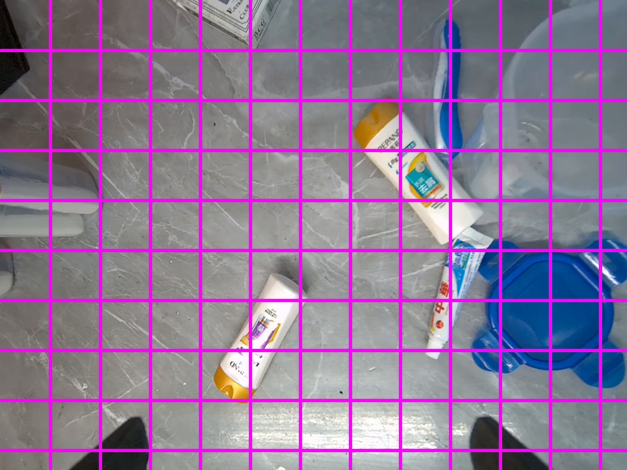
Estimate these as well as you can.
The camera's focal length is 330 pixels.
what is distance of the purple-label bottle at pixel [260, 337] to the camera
The depth of the purple-label bottle at pixel [260, 337] is 30.2 centimetres.
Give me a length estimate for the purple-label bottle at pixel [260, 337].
The real-world length of the purple-label bottle at pixel [260, 337] comes to approximately 12.3 centimetres.
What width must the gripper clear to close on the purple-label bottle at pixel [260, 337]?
The real-world width of the purple-label bottle at pixel [260, 337] is close to 3.8 centimetres.
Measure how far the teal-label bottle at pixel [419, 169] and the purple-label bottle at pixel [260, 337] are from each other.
The teal-label bottle at pixel [419, 169] and the purple-label bottle at pixel [260, 337] are 19.4 centimetres apart.
